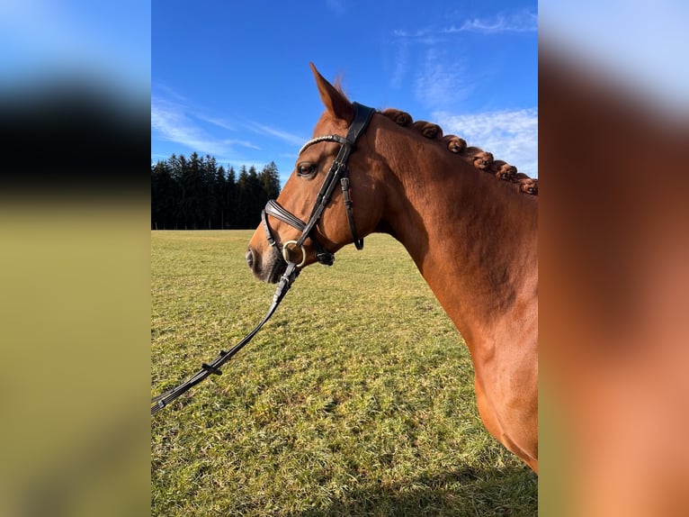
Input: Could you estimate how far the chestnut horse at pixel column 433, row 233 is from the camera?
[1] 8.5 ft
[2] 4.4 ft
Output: 2
